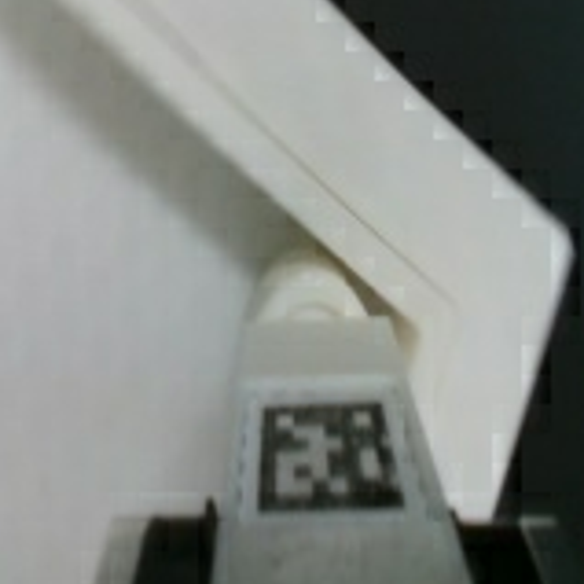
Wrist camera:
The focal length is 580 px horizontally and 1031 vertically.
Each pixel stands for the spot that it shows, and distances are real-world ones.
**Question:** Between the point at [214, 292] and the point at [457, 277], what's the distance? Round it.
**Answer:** The distance is about 6 cm.

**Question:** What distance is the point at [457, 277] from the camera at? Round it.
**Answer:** Depth: 13 cm.

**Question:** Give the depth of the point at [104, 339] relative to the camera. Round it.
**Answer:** Looks like 15 cm.

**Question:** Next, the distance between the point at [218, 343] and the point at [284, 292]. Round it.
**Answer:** Approximately 3 cm.

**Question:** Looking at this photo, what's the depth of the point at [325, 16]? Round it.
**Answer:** The camera is 12 cm from the point at [325, 16].

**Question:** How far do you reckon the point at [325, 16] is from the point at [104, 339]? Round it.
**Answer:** About 8 cm, straight-line.

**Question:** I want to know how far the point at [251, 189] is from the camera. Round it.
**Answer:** 15 cm from the camera.

